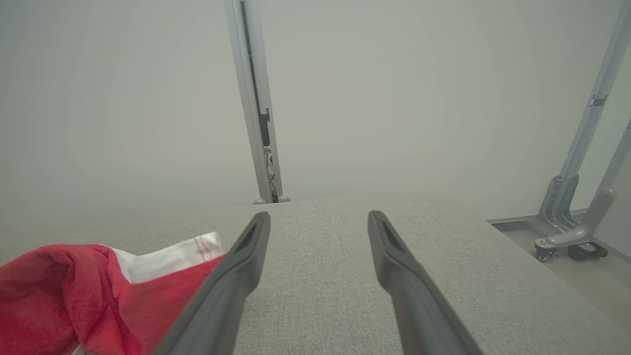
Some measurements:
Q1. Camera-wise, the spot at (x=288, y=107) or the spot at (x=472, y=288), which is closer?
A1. The spot at (x=472, y=288) is closest.

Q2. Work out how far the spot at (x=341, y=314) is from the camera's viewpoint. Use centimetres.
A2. Looks like 22.6 centimetres.

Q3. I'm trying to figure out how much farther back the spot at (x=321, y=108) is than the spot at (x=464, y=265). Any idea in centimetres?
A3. Something like 38.4 centimetres.

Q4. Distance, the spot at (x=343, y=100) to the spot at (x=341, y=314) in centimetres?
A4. Approximately 57.7 centimetres.

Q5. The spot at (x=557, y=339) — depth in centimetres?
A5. It's roughly 18.9 centimetres from the lens.

